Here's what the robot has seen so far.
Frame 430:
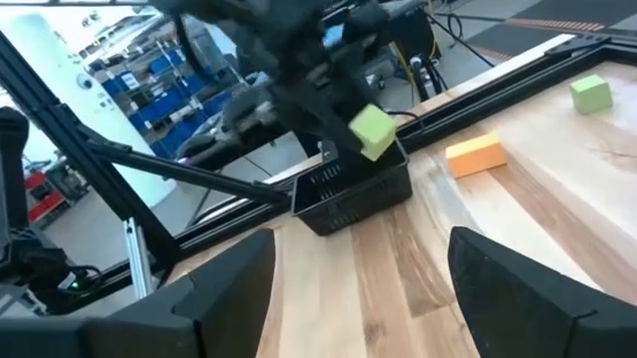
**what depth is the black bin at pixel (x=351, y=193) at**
About 0.422 m.

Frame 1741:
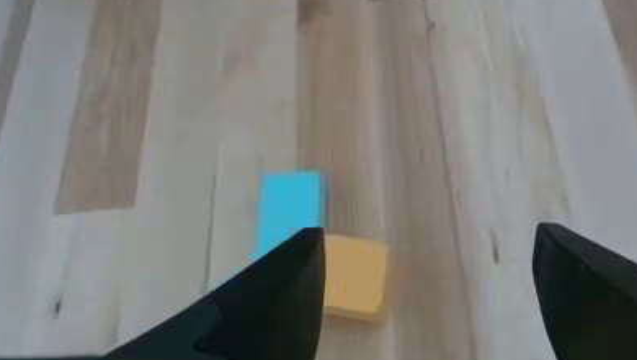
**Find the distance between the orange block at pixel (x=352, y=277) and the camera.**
About 0.217 m.

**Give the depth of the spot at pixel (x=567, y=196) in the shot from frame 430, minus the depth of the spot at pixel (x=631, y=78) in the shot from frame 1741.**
0.074 m.

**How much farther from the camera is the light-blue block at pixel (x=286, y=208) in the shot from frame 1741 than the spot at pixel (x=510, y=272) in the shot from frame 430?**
0.178 m.

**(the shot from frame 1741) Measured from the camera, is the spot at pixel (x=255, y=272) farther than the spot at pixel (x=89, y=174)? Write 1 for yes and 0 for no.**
0

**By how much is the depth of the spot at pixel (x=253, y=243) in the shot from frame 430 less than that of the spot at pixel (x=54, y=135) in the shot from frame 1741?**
0.225 m.

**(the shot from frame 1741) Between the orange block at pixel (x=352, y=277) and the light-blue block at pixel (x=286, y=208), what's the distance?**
About 0.052 m.

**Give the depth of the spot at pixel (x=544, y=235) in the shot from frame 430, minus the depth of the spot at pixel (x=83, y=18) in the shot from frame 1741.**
-0.047 m.

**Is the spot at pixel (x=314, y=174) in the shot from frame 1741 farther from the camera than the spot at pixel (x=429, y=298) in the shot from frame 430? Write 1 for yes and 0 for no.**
0

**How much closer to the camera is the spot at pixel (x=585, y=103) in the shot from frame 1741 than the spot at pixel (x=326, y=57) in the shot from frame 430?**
0.083 m.

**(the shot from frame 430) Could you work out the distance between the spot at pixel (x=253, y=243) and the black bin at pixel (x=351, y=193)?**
About 0.334 m.

